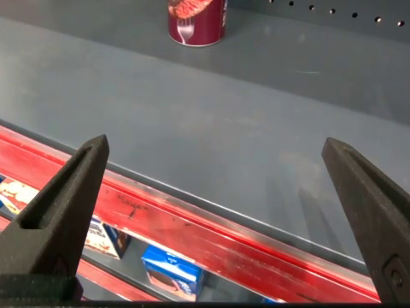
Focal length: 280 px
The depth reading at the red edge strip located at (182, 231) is 169 mm.
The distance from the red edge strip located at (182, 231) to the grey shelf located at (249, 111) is 101 mm.
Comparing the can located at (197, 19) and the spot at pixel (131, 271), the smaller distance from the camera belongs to the can located at (197, 19).
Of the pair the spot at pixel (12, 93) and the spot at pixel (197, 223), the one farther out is the spot at pixel (12, 93).
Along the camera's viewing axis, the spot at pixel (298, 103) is 216 mm out.
